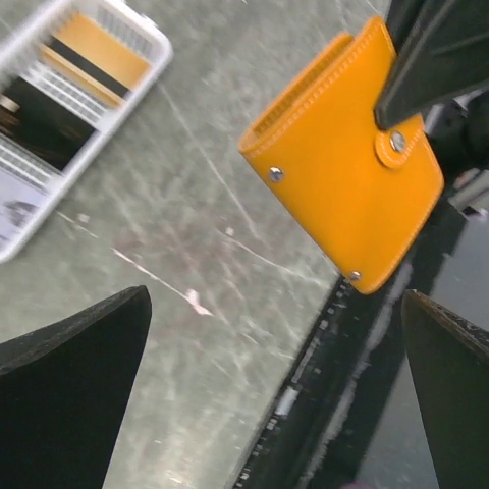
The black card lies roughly 0.36 m from the fingertips.
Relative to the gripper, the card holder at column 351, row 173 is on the right.
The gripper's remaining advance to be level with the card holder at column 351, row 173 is 0.07 m.
